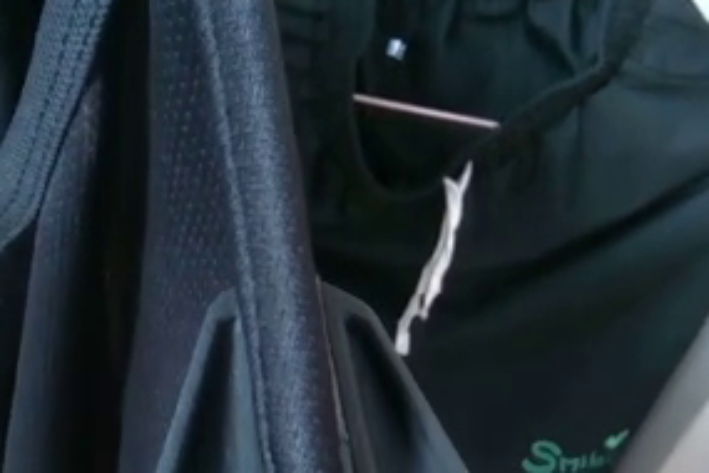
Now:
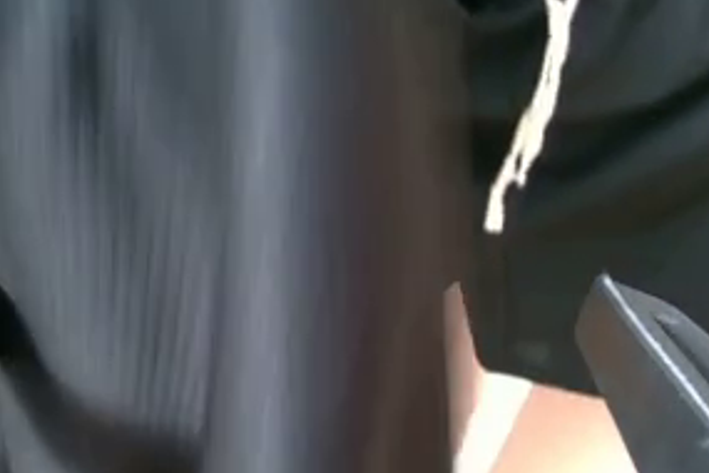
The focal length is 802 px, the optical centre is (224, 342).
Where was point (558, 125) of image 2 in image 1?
[454, 274]
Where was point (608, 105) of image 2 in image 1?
[495, 259]
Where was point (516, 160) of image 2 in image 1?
[420, 299]
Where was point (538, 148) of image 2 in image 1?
[438, 291]
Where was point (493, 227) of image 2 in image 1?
[401, 351]
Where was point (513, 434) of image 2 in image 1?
out of view
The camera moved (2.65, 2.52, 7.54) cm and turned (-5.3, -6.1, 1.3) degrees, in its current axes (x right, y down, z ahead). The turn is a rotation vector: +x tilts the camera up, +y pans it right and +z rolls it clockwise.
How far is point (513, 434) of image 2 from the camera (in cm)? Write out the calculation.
Match in image 1: out of view, so can't triangulate
Depth by eye ≈ 94.6 cm
